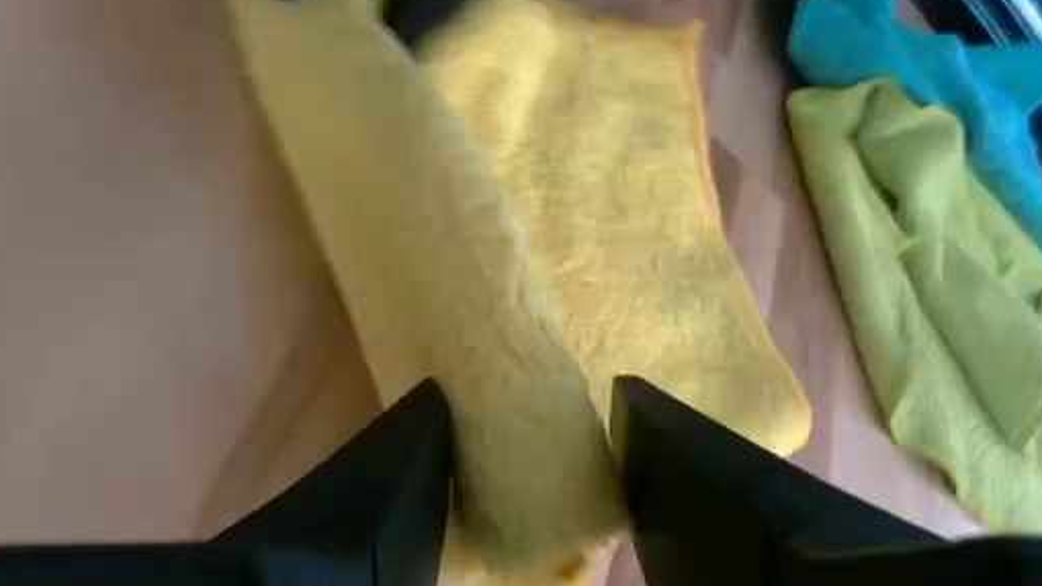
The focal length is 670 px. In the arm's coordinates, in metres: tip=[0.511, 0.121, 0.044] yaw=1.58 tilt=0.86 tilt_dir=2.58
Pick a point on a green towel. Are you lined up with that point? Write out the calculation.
Green towel: at (985, 330)
Going straight down, the gripper lands at: (537, 404)
Offset right in the picture: about 0.244 m
Offset up in the picture: about 0.055 m
Picture right, in the arm's axes = (cos(yaw), sin(yaw)) = (cos(1.58), sin(1.58)) = (-0.009, 1.000)
Picture up, in the arm's axes = (-sin(yaw), cos(yaw)) = (-1.000, -0.009)
Move = offset right * picture right + offset up * picture up = 0.244 * (-0.009, 1.000) + 0.055 * (-1.000, -0.009) = (-0.057, 0.244) m
Goal = tip + move = (0.511, 0.121) + (-0.057, 0.244) = (0.454, 0.365) m
Length of the move = sqrt((-0.057)^2 + 0.244^2) = 0.251 m
Lined up (within 0.02 m)? 0.251 >= 0.02, so no
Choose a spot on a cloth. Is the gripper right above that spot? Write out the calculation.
Cloth: at (854, 44)
Going straight down, the gripper lands at: (537, 404)
Offset right in the picture: about 0.167 m
Offset up in the picture: about 0.155 m
Picture right, in the arm's axes = (cos(yaw), sin(yaw)) = (cos(1.58), sin(1.58)) = (-0.009, 1.000)
Picture up, in the arm's axes = (-sin(yaw), cos(yaw)) = (-1.000, -0.009)
Move = offset right * picture right + offset up * picture up = 0.167 * (-0.009, 1.000) + 0.155 * (-1.000, -0.009) = (-0.157, 0.166) m
Goal = tip + move = (0.511, 0.121) + (-0.157, 0.166) = (0.354, 0.287) m
Length of the move = sqrt((-0.157)^2 + 0.166^2) = 0.228 m
Lined up (within 0.02 m)? 0.228 >= 0.02, so no
